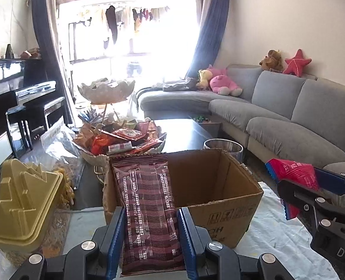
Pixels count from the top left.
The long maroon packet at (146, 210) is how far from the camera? Approximately 11.5cm
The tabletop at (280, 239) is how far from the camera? Approximately 30.9cm
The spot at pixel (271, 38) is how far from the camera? Approximately 185.7cm
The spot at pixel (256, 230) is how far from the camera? Approximately 34.1cm
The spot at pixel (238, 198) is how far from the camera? Approximately 22.8cm
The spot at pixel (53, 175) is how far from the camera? Approximately 31.4cm
